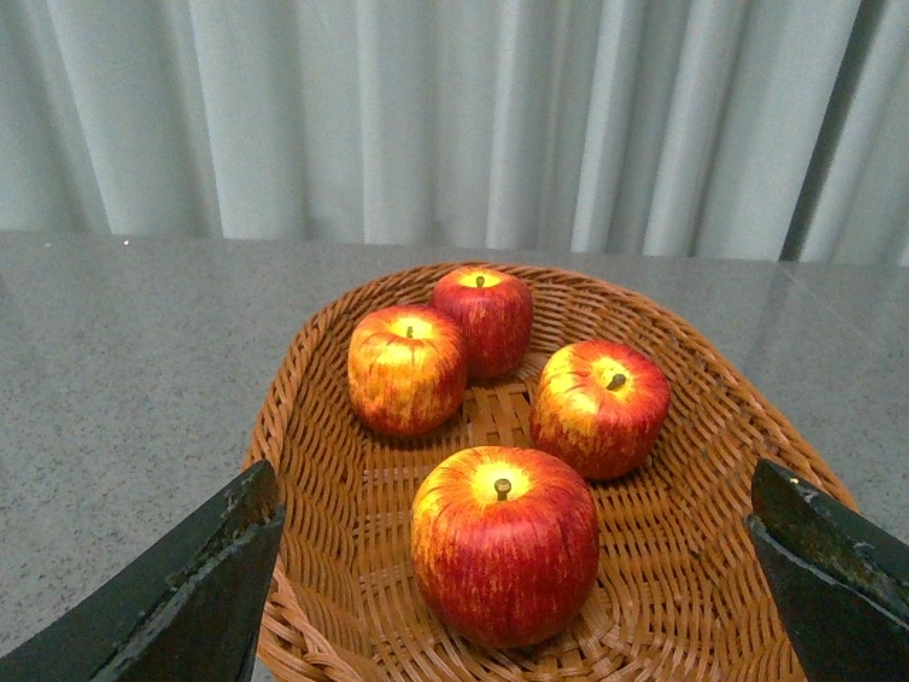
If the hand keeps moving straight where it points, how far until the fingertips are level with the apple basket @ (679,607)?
7.3 cm

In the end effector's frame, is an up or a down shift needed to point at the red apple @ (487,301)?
Down

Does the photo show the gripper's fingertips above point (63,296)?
No

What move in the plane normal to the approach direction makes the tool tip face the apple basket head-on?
Right by 8.6 cm / down by 14.3 cm

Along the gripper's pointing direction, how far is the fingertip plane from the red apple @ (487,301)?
23.5 cm

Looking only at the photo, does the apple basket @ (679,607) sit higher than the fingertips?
No

